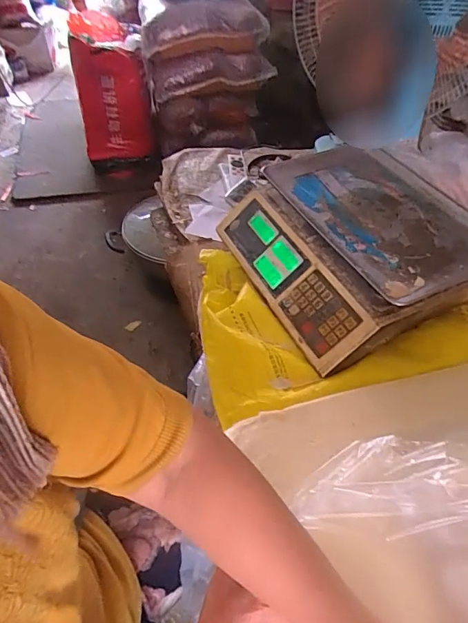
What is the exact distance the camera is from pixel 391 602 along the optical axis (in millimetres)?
322

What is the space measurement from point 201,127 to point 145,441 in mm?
1631

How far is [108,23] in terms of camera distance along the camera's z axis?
5.496ft

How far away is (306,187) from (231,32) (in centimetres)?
114.0

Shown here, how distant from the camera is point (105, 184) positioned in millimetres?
1875

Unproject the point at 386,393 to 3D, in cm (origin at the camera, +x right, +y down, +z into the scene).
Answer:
(18.5, 9.9, 50.8)

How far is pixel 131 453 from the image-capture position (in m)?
0.265

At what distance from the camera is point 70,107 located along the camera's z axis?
2094 mm

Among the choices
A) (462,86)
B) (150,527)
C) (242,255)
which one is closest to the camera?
(150,527)

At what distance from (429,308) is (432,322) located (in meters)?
0.072

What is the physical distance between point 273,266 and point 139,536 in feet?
1.333

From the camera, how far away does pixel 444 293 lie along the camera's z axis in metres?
0.550

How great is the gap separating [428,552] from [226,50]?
1682 millimetres

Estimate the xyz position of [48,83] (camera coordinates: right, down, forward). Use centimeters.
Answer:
(-107.3, -132.4, 242.4)

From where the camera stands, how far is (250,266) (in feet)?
2.185

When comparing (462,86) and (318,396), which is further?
(462,86)

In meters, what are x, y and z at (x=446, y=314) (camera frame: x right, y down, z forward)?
(0.314, 0.005, 0.619)

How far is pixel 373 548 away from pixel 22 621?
10.06 inches

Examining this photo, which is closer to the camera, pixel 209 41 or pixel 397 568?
pixel 397 568

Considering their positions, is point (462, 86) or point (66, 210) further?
point (66, 210)

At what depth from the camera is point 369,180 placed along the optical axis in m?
0.691

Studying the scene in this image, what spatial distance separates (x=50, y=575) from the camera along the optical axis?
272 mm

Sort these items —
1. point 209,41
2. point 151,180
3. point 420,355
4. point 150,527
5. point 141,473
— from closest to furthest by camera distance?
point 141,473 → point 150,527 → point 420,355 → point 209,41 → point 151,180
